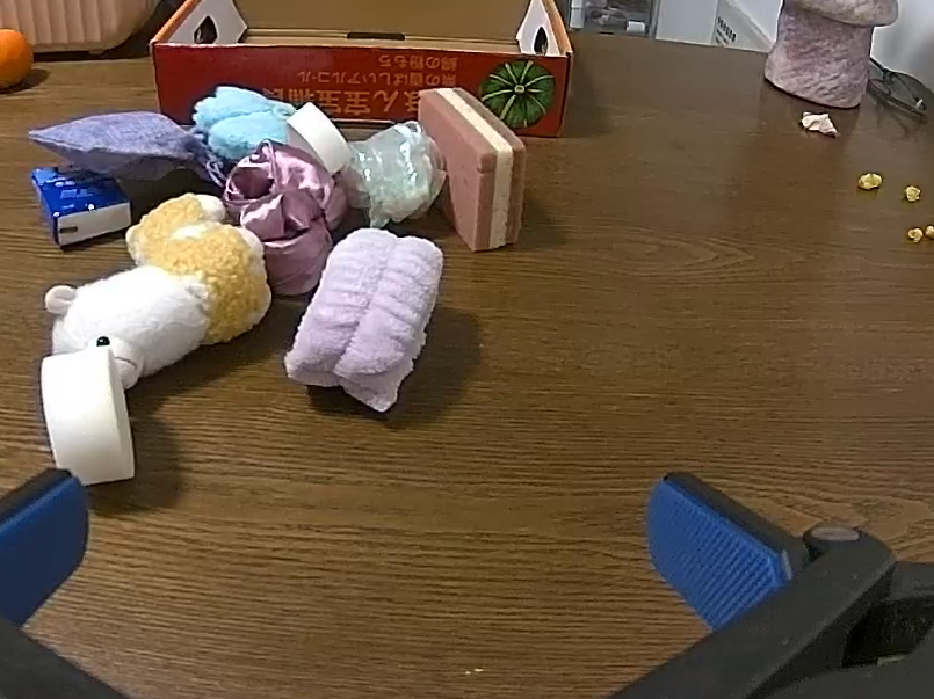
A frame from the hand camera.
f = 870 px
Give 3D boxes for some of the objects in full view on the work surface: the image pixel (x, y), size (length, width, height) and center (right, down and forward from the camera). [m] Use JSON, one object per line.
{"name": "white tape roll", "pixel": [84, 401], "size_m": [0.041, 0.035, 0.060], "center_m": [-0.163, 0.039, 0.356]}

